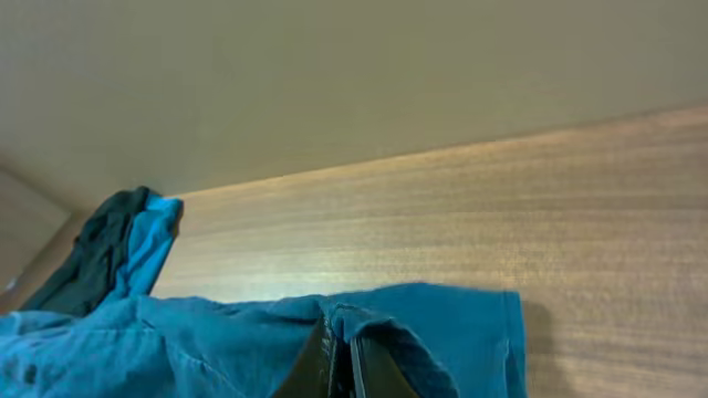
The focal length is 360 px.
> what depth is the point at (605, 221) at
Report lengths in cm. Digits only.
29.5
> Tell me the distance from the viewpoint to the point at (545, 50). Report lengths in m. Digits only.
0.310
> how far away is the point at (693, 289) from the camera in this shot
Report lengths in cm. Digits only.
24.2
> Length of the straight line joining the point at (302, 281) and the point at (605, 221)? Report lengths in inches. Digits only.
11.6
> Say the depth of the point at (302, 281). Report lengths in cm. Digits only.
40.0
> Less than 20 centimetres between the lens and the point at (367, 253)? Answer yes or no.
No.
